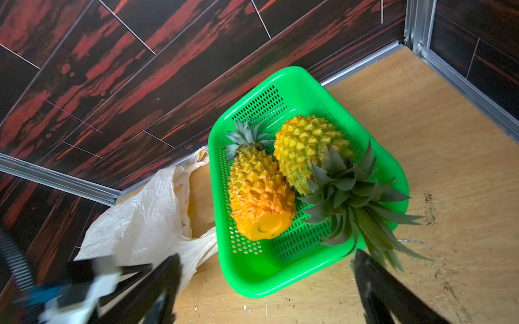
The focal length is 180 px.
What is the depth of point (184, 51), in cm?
39.6
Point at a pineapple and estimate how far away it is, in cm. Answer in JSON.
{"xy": [262, 196], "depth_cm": 26.7}
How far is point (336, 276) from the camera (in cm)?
26.5
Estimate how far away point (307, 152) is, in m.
0.237
